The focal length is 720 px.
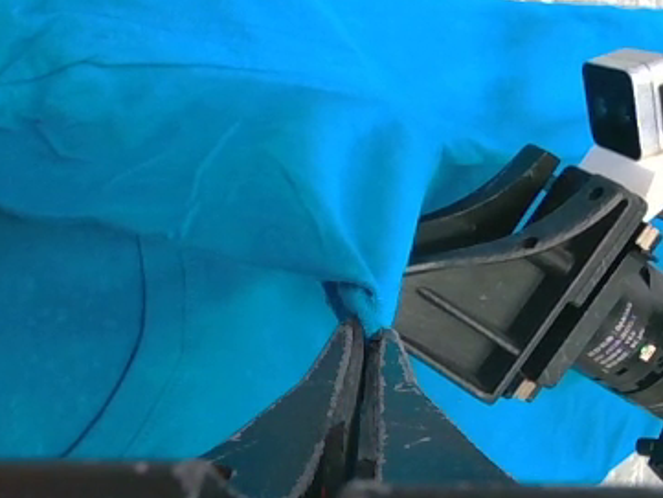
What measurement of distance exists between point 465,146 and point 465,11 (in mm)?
72

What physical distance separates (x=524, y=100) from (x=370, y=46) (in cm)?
12.7

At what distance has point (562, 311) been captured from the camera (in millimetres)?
282

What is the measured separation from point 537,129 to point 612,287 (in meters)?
0.177

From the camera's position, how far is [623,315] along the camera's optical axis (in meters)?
0.298

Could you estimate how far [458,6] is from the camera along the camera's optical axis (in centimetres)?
37.9

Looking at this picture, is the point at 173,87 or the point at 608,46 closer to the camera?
the point at 173,87

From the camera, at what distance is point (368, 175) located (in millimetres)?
227

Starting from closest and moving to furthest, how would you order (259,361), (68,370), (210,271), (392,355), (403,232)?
(392,355)
(403,232)
(68,370)
(210,271)
(259,361)

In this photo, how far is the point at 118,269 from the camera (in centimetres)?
26.6

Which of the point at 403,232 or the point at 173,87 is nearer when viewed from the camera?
the point at 403,232

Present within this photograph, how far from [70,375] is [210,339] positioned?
57mm

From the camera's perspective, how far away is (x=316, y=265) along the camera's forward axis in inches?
8.35

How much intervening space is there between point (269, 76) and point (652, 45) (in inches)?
14.68

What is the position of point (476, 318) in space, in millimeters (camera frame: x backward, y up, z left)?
(-281, -28, -58)

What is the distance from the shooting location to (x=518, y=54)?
41.6cm

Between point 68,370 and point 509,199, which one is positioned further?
point 509,199

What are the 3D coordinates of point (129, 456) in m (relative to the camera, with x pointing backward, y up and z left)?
(-0.279, -0.079, 0.076)

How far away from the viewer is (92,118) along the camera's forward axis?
0.246 metres

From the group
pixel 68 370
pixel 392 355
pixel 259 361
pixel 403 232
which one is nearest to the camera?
pixel 392 355

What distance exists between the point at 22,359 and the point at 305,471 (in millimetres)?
197

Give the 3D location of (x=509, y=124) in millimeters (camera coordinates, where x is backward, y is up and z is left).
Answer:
(-413, 73, -104)

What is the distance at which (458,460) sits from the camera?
0.080 meters
